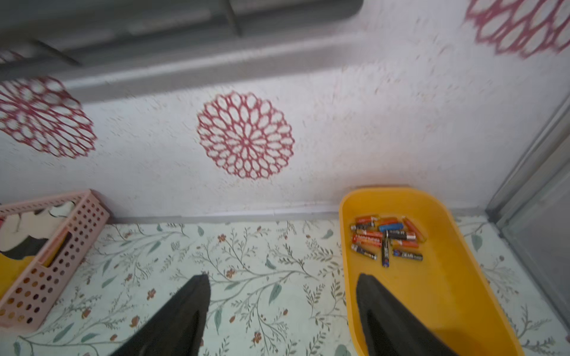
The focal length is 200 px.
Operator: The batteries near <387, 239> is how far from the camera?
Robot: approximately 356 mm
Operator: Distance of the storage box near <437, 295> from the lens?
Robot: approximately 295 mm
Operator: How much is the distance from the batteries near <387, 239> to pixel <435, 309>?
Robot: approximately 107 mm
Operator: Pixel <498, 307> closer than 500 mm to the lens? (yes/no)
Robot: yes
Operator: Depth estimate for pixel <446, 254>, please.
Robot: approximately 309 mm
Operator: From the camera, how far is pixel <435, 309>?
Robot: approximately 284 mm
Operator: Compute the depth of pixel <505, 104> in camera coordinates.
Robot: approximately 274 mm
